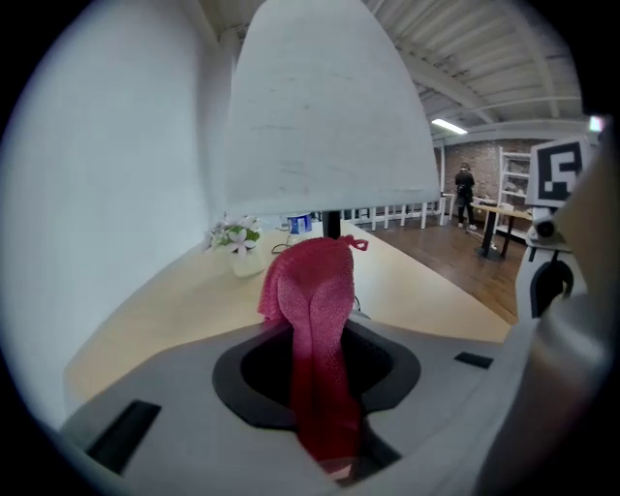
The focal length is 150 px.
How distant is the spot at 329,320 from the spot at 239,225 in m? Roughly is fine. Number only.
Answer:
0.36
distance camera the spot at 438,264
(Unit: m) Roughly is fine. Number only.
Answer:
1.53
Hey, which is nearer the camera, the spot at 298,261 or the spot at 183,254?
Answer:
spot at 298,261
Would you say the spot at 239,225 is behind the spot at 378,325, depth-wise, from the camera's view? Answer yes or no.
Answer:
Yes.
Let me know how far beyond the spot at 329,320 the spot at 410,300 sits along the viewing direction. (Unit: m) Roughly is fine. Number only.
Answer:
0.17
